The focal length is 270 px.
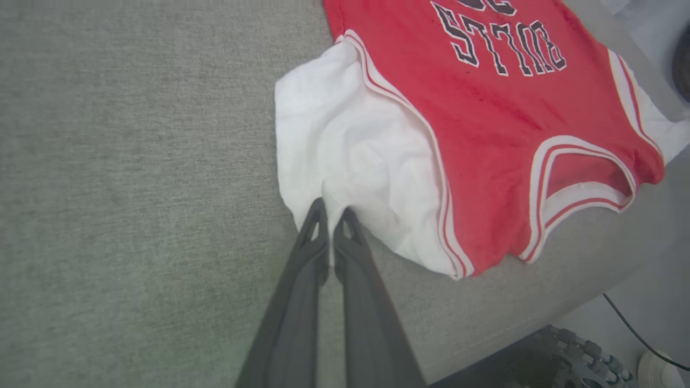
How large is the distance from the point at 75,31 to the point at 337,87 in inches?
5.69

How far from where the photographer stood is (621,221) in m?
0.23

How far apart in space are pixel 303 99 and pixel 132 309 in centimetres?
12.9

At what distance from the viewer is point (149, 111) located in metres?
0.13

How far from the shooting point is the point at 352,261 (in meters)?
0.07

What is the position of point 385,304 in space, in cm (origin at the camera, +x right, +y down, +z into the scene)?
(0.9, 2.9, 6.3)

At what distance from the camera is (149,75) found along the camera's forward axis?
13.4cm

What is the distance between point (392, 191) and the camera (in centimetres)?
15.3

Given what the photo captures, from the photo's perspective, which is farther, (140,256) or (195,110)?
(195,110)

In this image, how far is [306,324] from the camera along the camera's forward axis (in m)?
0.06

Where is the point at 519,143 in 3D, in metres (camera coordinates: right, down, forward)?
(0.133, -0.033, 0.199)

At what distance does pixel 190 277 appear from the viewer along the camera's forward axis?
0.12 metres

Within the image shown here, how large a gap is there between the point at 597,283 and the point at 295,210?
0.25 metres

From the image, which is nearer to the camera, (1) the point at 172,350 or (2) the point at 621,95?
(1) the point at 172,350

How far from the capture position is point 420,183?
0.16 m

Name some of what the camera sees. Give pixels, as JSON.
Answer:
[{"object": "cable", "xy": [630, 328]}]

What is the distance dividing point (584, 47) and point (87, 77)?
0.45 m

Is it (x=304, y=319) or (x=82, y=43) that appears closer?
(x=304, y=319)
